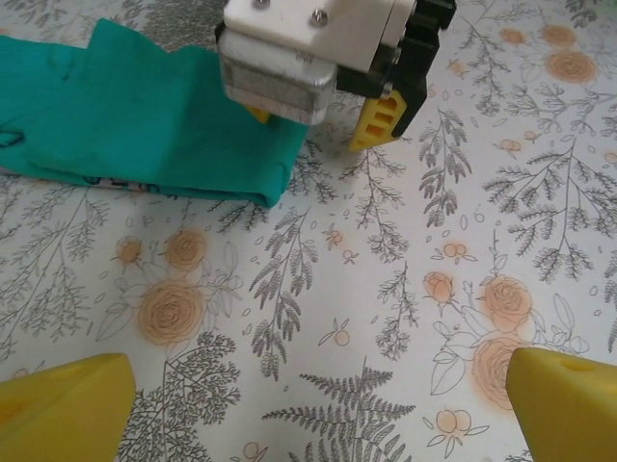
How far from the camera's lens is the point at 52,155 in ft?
0.873

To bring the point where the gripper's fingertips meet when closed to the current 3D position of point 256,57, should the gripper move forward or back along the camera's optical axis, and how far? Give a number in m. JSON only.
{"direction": "forward", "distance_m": 0.029}

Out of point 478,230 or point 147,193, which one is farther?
point 147,193

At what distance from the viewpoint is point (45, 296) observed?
0.768 feet

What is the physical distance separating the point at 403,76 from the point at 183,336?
0.606 ft

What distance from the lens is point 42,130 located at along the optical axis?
0.916 ft

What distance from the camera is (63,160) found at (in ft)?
0.864

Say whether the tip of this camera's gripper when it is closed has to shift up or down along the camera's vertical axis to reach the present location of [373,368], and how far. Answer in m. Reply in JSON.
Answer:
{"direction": "down", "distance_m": 0.040}

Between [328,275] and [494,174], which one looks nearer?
[328,275]

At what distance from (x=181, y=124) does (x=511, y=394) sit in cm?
26.0

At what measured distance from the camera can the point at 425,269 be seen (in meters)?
0.228

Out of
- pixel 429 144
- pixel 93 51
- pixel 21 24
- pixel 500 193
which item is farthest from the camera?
pixel 21 24

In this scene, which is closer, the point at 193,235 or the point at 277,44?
the point at 277,44

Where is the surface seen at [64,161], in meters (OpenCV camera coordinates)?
(-0.175, -0.050, 0.263)

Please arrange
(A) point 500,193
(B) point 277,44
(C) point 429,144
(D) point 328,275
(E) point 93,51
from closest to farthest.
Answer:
1. (B) point 277,44
2. (D) point 328,275
3. (A) point 500,193
4. (C) point 429,144
5. (E) point 93,51

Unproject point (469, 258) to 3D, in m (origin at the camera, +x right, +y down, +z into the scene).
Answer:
(0.097, 0.017, 0.230)

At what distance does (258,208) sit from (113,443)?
0.182m

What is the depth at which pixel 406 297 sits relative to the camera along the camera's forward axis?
0.220 m

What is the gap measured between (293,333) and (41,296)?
162 millimetres

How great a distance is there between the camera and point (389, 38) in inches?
5.27

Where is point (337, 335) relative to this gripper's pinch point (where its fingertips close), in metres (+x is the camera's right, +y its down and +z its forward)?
(0.013, 0.024, 0.119)

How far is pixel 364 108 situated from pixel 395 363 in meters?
0.141

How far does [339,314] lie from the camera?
0.716ft

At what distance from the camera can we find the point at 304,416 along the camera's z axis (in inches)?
7.61

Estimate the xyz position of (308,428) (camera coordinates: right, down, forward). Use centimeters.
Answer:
(-0.1, 10.1, 19.0)

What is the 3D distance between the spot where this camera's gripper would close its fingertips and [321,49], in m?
0.097

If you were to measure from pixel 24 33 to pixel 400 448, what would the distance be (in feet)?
1.610
